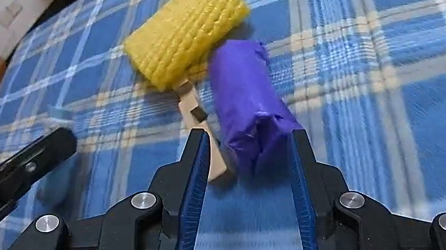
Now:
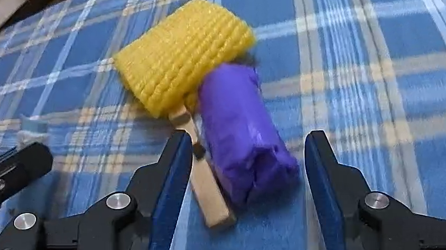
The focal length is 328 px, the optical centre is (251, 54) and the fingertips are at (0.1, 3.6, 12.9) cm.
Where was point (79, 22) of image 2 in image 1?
[92, 18]
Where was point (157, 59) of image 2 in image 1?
[160, 38]
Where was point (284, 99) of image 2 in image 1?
[276, 59]
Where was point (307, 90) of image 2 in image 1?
[297, 49]
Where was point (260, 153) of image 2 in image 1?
[262, 121]
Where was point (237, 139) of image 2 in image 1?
[240, 111]
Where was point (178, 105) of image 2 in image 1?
[181, 77]
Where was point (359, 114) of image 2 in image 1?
[346, 65]
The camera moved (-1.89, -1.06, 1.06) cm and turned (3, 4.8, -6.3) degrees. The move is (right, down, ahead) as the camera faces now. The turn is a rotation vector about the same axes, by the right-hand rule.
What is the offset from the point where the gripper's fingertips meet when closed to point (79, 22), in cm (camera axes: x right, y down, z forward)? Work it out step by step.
Same point in image 1: (92, 18)
Lens distortion: too large to triangulate
Estimated depth ≈ 30.1 cm
Right of the camera ≈ -17.6 cm
Down from the camera ≈ -3.2 cm
From the fingertips = (right, down, depth) - fingertips = (-17.6, -3.2, 30.1) - (0.1, 3.6, 12.9) = (-17.7, -6.8, 17.2) cm
Would the fingertips close on that exact spot? no
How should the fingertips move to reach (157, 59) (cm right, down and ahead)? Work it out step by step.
Same point in image 1: (160, 38)
Lens distortion: small
With the camera's turn undone = (160, 38) rotated by (-3, -4.8, 6.3) degrees = (131, 43)
Shift in x = 131 - 157 = -26 px
Pixels from centre = 131 - 251 = -120 px
Depth = (focal length * move right - pixels from centre * move ahead) / shift = (328 * (-1.89) - (-120) * 1.06) / (-26) = (-619.92 - (-127.2)) / (-26) = -492.72 / (-26) = 19.0 cm
Right of the camera ≈ -5.6 cm
Down from the camera ≈ 0.3 cm
From the fingertips = (right, down, depth) - fingertips = (-5.6, 0.3, 19.0) - (0.1, 3.6, 12.9) = (-5.7, -3.3, 6.1) cm
Would the fingertips close on that exact spot? no
